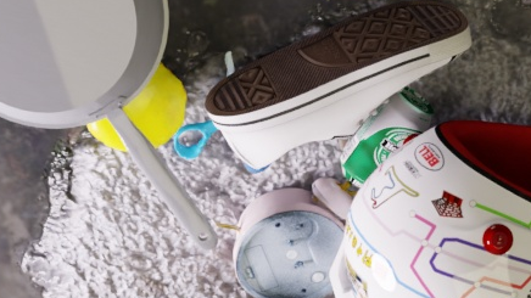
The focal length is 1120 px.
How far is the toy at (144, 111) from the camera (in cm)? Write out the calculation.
Edge pixels: (105, 145), (182, 82)
Physical size across the line of sight ~ 9.0 cm
Size in the image = sqrt((182 - 105)**2 + (145 - 82)**2) = 99 px
Distance from the camera = focal length * physical size / size in the image = 1120 * 9.0 / 99 = 101.8 cm
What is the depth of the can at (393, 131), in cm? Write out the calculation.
Edge pixels: (342, 171), (426, 101)
Physical size across the line of sight ~ 10.6 cm
Size in the image = sqrt((426 - 342)**2 + (171 - 101)**2) = 109 px
Distance from the camera = focal length * physical size / size in the image = 1120 * 10.6 / 109 = 108.9 cm
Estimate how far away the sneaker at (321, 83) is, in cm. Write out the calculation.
Edge pixels: (221, 134), (469, 23)
Physical size across the line of sight ~ 24.8 cm
Size in the image = sqrt((469 - 221)**2 + (134 - 23)**2) = 272 px
Distance from the camera = focal length * physical size / size in the image = 1120 * 24.8 / 272 = 102.1 cm
